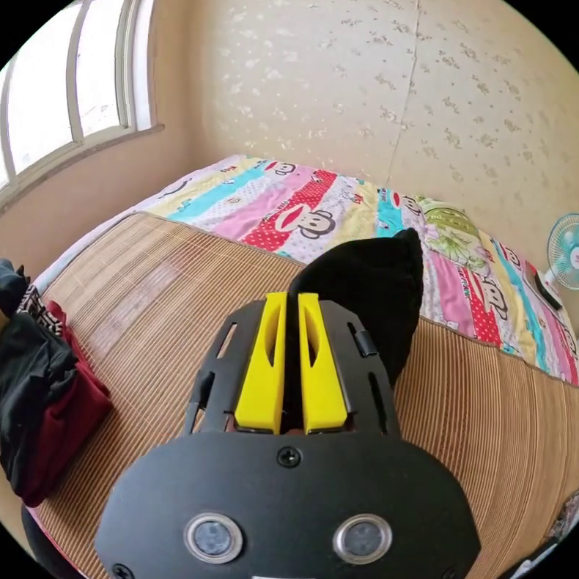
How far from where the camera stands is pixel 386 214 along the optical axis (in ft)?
2.577

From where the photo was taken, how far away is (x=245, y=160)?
1.115 meters

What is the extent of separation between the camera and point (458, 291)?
52.4cm

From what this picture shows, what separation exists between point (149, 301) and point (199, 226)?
30.8 cm

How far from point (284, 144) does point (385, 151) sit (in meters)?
0.584

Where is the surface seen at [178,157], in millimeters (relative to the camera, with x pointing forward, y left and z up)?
(1208, 817, 980)

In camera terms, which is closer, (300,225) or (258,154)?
(300,225)

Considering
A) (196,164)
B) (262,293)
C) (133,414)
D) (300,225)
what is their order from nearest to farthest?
(133,414) < (262,293) < (300,225) < (196,164)

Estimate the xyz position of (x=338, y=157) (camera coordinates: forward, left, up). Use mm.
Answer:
(989, -269, 731)

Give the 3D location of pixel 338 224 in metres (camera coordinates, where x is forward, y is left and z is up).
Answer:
(0.680, -0.169, 0.225)

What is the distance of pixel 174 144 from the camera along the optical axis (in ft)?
3.695

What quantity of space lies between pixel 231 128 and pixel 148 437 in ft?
5.152

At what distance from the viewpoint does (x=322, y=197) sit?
81.6 cm

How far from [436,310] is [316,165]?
1.009 metres

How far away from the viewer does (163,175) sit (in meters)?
1.173

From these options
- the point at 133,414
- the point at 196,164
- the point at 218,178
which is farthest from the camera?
the point at 196,164

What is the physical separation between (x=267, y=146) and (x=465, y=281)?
1.262 meters

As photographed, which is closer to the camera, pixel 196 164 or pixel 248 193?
pixel 248 193

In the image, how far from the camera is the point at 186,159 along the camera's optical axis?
1.270 m

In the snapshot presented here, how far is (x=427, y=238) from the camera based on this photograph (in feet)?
2.290

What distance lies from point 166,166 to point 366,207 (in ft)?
4.474

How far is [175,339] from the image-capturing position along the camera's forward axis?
0.360 metres
